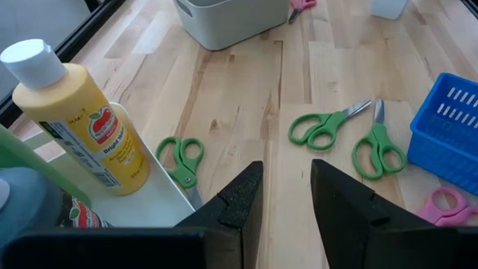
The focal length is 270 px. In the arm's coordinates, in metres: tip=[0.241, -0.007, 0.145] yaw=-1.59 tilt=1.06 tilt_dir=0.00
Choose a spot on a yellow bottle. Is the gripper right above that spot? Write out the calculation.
Yellow bottle: at (76, 120)
Spot straight below the gripper: (281, 266)
Offset right in the picture ≈ -0.148 m
Offset up in the picture ≈ 0.070 m
Picture right, in the arm's axes = (cos(yaw), sin(yaw)) = (cos(-1.59), sin(-1.59)) = (-0.019, -1.000)
Picture up, in the arm's axes = (-sin(yaw), cos(yaw)) = (1.000, -0.019)
Move = offset right × picture right + offset up × picture up = -0.148 × (-0.019, -1.000) + 0.070 × (1.000, -0.019) = (0.073, 0.147) m
Target = tip + move = (0.241, -0.007) + (0.073, 0.147) = (0.314, 0.140) m
Length of the move = √(0.073² + 0.147²) = 0.164 m
Lined up (within 0.02 m)? 0.164 ≥ 0.02, so no
